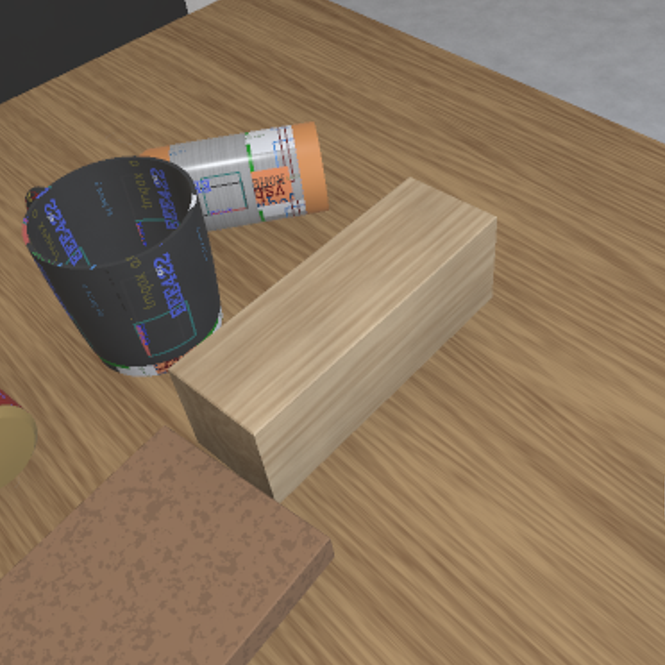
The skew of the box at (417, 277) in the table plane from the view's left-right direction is 47 degrees.
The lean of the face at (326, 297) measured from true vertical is 90 degrees.
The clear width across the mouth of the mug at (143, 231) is 8.7 centimetres.
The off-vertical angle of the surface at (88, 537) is 90 degrees.
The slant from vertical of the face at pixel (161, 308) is 3 degrees.
